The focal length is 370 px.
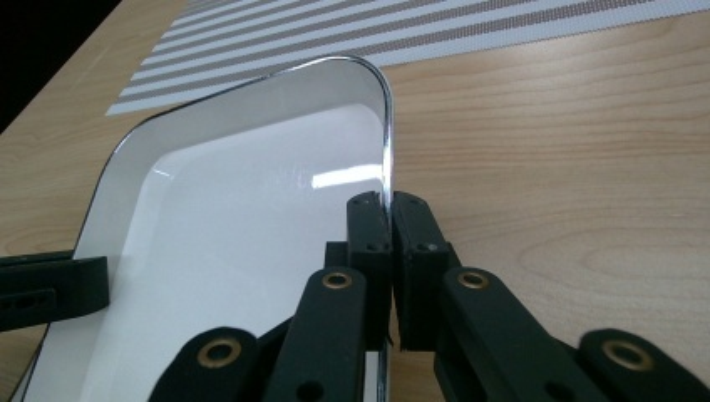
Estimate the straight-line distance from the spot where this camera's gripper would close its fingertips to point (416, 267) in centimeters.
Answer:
4.0

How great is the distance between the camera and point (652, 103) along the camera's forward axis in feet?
0.504

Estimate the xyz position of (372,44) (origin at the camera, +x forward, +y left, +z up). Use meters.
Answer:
(0.249, -0.012, 0.107)

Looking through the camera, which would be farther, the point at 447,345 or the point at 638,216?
the point at 638,216

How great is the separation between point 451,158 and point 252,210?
0.315 feet

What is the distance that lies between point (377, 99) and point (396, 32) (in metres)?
0.134

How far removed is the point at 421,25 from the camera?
0.791ft

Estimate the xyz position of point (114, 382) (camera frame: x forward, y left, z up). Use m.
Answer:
(0.147, 0.097, -0.074)

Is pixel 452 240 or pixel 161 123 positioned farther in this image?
pixel 161 123

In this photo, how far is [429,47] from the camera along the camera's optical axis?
226 millimetres

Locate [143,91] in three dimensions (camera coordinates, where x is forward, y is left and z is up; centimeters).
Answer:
(33.9, 19.8, 10.2)

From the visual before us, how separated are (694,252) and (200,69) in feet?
1.139

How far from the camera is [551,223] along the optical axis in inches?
5.56

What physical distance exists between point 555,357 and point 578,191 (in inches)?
4.53

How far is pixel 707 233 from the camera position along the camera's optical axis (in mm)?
121

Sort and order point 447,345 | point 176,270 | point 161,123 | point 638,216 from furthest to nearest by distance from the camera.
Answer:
point 161,123, point 176,270, point 638,216, point 447,345

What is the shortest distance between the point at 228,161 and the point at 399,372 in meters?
0.123

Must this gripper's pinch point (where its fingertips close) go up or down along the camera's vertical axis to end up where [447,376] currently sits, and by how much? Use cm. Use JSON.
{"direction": "down", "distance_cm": 2.6}

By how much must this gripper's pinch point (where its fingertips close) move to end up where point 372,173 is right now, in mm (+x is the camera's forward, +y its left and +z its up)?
(20, 2, 16)

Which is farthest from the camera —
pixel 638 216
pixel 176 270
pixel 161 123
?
pixel 161 123

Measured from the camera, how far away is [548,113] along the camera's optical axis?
169 mm

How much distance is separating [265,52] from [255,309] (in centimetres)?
23.2

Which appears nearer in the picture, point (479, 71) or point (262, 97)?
point (262, 97)

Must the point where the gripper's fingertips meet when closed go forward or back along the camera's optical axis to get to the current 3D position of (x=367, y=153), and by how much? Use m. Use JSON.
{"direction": "forward", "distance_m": 0.027}

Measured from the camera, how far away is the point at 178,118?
0.184 meters

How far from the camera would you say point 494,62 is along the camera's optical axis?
199 mm

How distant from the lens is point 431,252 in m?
0.073
